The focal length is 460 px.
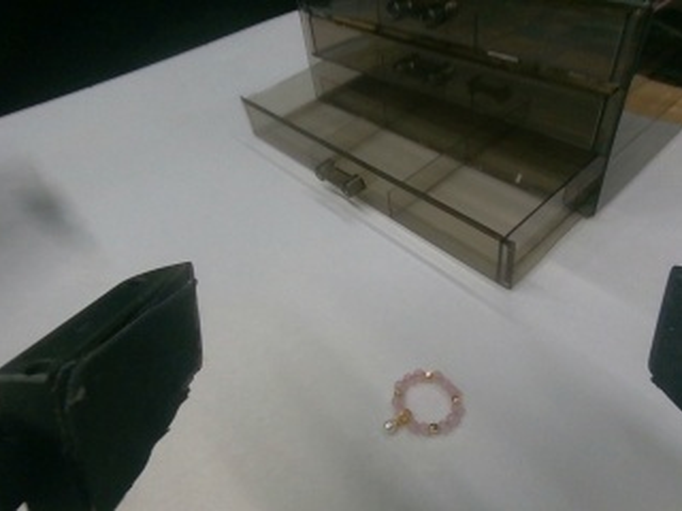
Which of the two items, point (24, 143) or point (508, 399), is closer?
point (508, 399)

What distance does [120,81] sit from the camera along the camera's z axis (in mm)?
470

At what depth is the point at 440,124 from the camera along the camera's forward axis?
0.309 m

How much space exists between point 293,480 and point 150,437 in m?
0.108

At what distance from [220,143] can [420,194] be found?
0.187 meters

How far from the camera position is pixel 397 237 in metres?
0.248

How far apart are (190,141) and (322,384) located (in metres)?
0.242

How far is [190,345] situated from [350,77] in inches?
11.23

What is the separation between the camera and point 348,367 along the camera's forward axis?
0.195m

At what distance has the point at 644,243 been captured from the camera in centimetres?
21.6

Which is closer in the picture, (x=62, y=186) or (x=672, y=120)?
(x=672, y=120)

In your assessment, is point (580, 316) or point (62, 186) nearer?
point (580, 316)

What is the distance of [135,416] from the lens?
0.227 feet

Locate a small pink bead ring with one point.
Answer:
(420, 403)

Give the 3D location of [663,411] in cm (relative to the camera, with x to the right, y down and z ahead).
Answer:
(11.8, 5.7, 15.9)

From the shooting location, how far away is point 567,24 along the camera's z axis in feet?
0.625

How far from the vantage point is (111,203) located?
0.314 meters

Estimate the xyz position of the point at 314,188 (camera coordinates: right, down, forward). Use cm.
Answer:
(-1.6, -4.2, 29.2)
